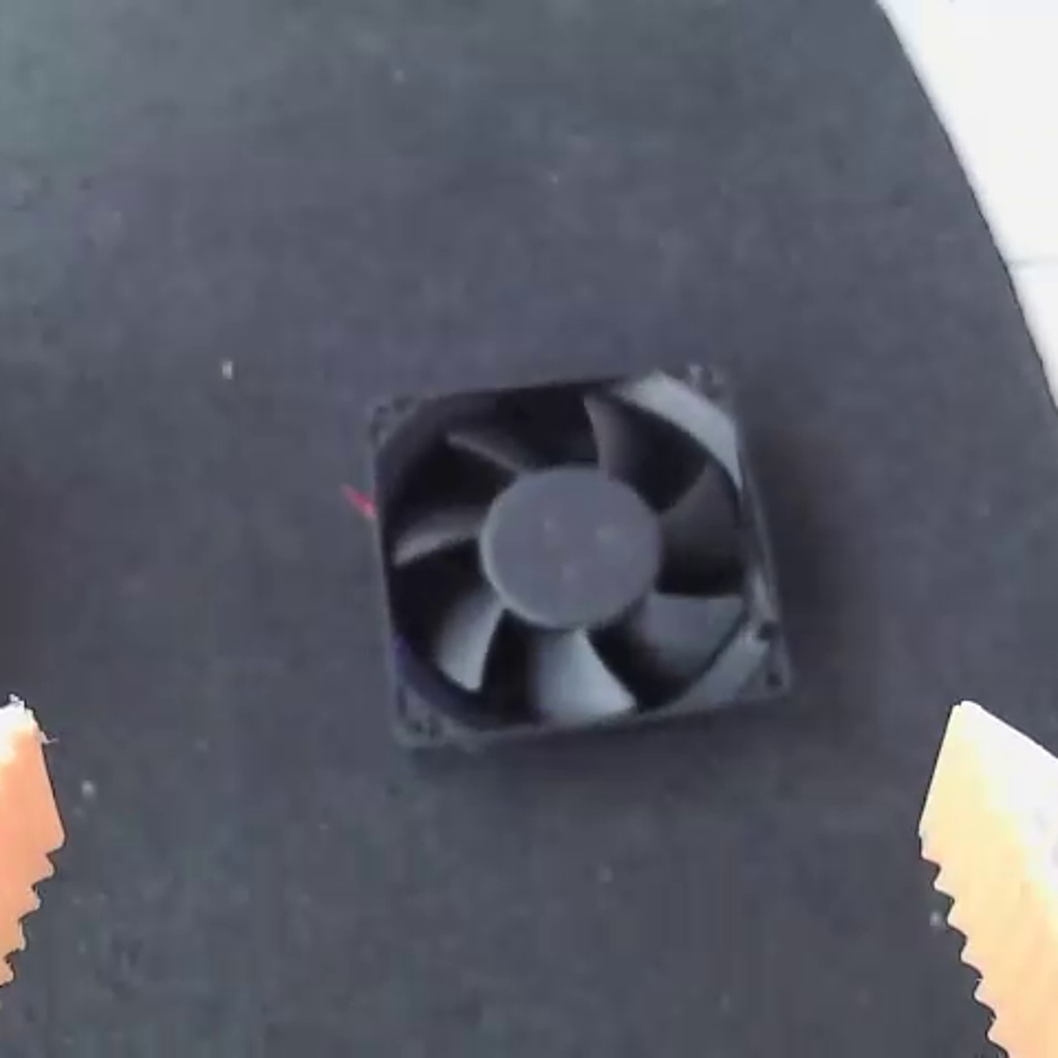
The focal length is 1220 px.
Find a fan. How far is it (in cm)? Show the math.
Position in the image: (576, 571)
Edge pixels: (384, 577), (758, 533)
Size in pixels = sqrt((758 - 384)^2 + (577 - 533)^2) = 377 px
Physical size: about 9.2 cm
Distance = focal length * physical size / size in pixels = 1220 * 9.2 / 377 = 29.8 cm
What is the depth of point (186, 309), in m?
0.347
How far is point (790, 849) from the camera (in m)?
0.296
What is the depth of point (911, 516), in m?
0.328
